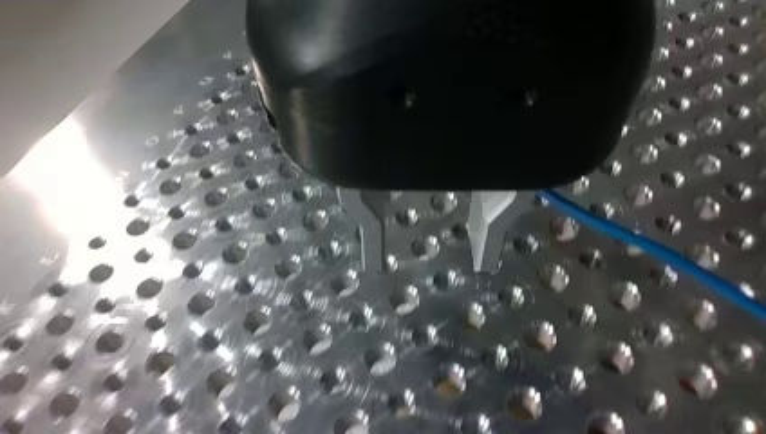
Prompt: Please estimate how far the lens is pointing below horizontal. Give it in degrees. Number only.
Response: 49

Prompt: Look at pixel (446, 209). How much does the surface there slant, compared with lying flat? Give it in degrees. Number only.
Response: 0

